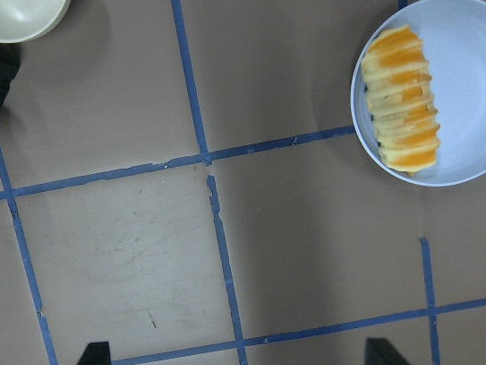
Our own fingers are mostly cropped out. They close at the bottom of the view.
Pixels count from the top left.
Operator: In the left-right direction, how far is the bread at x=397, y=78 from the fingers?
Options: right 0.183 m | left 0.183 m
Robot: right 0.183 m
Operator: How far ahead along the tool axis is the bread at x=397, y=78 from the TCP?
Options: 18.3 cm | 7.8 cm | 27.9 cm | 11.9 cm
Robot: 27.9 cm
